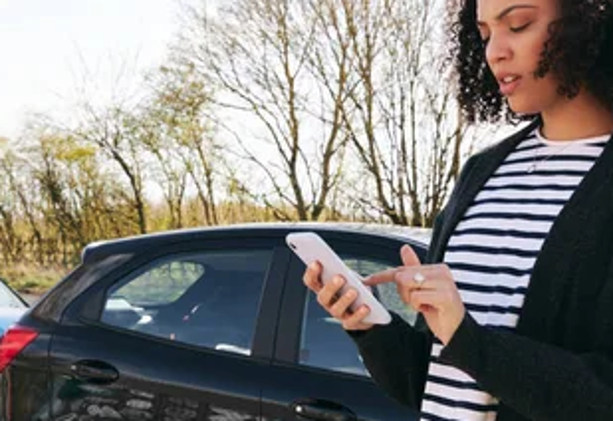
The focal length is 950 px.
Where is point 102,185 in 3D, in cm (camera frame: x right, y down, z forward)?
(-451, -55, 2090)

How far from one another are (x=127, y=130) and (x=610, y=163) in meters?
19.4

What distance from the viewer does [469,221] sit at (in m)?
1.66

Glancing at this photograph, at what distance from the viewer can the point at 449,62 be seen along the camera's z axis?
193 centimetres

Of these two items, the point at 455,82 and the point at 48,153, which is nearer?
the point at 455,82

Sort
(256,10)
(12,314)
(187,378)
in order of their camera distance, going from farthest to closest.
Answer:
(256,10)
(12,314)
(187,378)

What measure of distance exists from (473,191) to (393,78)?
665 inches

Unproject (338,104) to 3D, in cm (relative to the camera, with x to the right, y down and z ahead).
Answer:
(61, -205, 1871)

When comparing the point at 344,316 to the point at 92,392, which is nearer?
the point at 344,316

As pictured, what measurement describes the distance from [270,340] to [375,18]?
15.5m

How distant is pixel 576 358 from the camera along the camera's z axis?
1311 millimetres

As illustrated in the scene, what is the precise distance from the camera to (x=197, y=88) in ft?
64.3

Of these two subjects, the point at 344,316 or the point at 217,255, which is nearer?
the point at 344,316

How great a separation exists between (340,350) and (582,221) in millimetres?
2137

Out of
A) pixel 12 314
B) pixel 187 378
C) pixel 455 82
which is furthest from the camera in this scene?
pixel 12 314

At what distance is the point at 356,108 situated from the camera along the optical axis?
1861 centimetres

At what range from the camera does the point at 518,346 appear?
1334 millimetres

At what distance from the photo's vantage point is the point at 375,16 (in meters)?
18.5

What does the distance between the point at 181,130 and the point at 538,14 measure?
18.4 metres

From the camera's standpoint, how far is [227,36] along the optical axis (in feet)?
64.1

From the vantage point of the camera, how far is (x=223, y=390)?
360 cm

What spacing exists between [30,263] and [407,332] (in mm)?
21874

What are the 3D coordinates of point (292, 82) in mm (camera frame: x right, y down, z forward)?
(-287, -2539, 19175)
